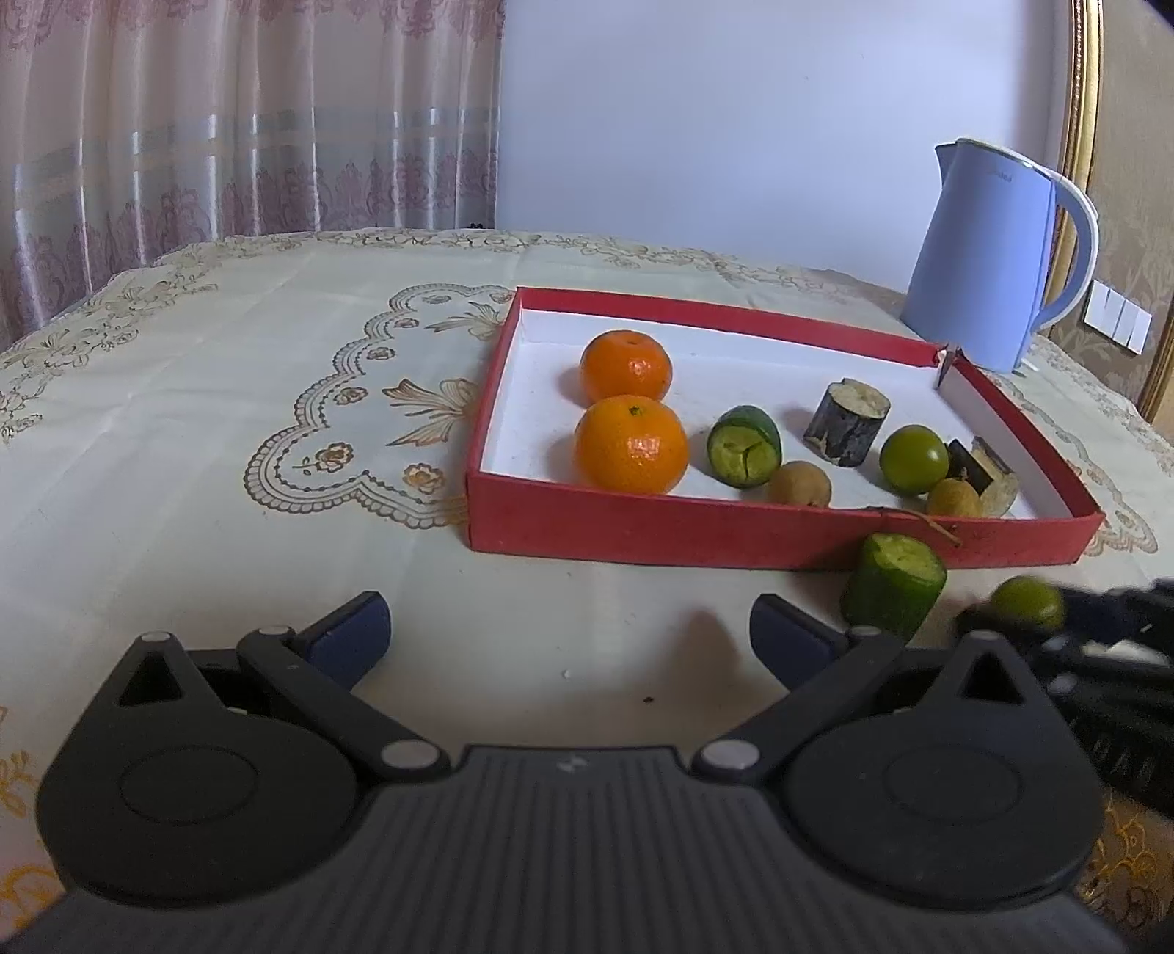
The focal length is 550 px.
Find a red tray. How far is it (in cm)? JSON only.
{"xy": [731, 356], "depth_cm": 33.2}
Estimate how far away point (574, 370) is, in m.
0.302
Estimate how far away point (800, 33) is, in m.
0.768
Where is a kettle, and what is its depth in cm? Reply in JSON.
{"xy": [980, 276], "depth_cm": 40.9}
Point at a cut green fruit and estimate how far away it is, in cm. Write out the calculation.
Pixel: (743, 445)
Edges: (731, 409), (756, 485)
Size in pixels = √((756 - 731)² + (485 - 409)²) = 80 px
Real size ≈ 3.3 cm
Depth = focal length · real size / size in pixels = 550 · 3.3 / 80 = 22.7 cm
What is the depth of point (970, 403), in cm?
30.7
